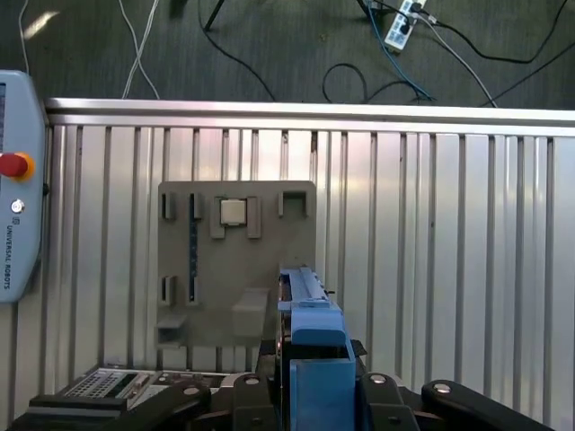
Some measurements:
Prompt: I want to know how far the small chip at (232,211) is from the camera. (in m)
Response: 0.46 metres

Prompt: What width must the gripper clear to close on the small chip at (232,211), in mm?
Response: 32 millimetres

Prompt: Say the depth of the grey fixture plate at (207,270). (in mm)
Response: 469 millimetres

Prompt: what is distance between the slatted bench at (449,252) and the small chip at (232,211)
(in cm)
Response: 30 centimetres

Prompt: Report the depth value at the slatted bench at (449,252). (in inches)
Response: 19 inches

